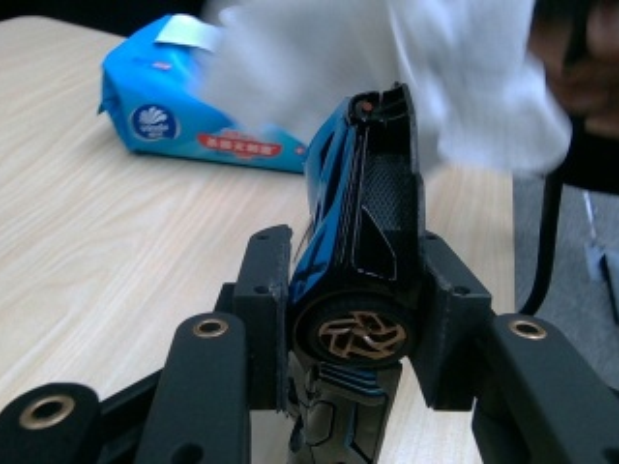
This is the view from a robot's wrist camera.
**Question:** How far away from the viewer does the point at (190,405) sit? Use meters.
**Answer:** 0.053 m

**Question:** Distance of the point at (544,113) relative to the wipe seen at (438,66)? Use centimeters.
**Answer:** 3.5 cm

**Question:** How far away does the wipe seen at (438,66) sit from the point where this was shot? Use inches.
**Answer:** 4.0 in

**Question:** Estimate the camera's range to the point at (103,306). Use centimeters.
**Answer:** 22.1 cm

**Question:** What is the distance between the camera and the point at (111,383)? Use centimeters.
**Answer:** 19.1 cm

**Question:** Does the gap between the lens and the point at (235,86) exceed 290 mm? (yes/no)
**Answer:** no

